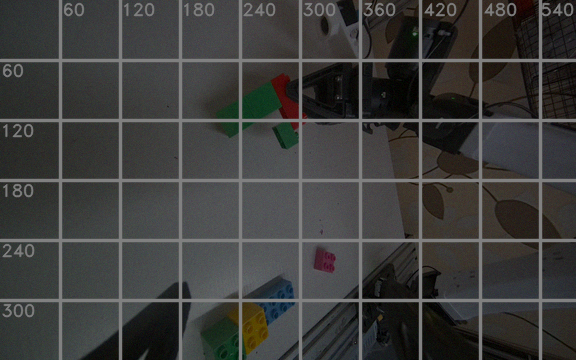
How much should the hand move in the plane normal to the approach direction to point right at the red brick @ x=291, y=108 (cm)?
right: 0.6; up: 4.6
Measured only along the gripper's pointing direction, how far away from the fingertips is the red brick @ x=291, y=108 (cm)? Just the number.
21.8
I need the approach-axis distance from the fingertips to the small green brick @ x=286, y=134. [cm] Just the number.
20.0
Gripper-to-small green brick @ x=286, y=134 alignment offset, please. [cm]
left: 0.1; up: 1.8
